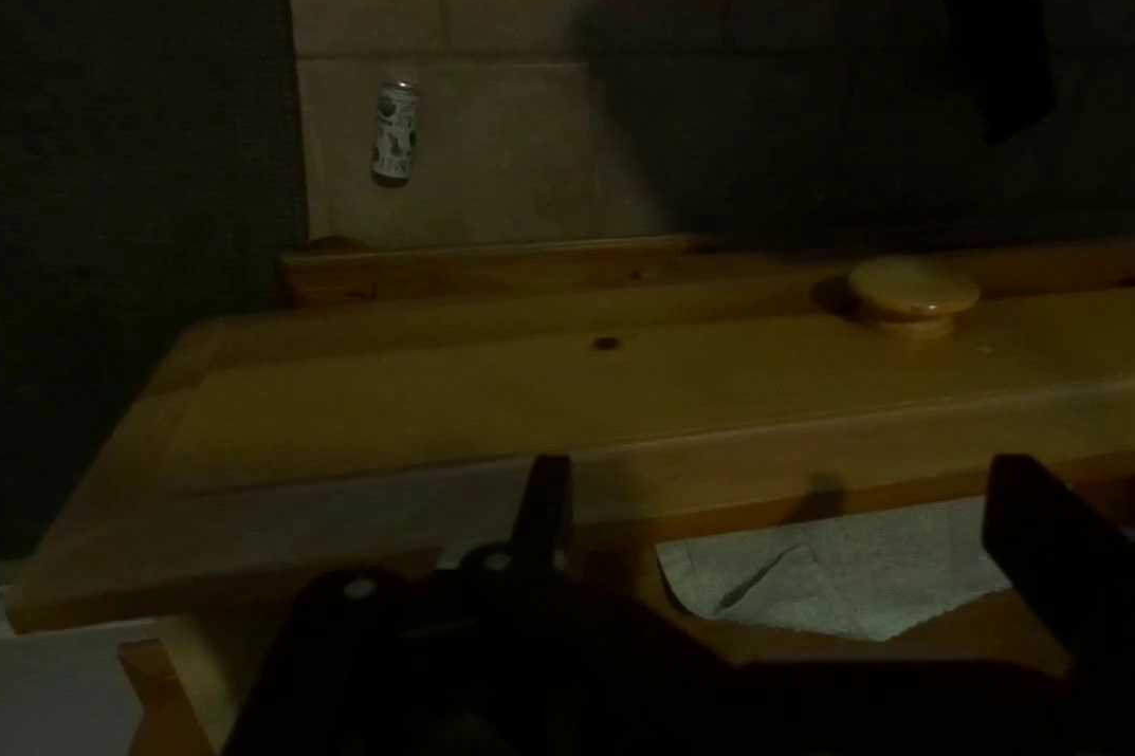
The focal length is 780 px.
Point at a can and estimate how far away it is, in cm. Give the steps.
Location: (394, 132)
Endpoints: (391, 180), (399, 80)
Size in the image = √((399 - 391)² + (180 - 80)²) = 100 px
Physical size ≈ 10.6 cm
Distance from the camera = focal length · physical size / size in the image = 780 · 10.6 / 100 = 82.7 cm
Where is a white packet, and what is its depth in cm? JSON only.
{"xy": [854, 571], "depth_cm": 43.3}
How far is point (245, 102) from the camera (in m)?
0.80
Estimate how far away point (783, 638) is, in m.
0.44
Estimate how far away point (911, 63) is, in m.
0.91
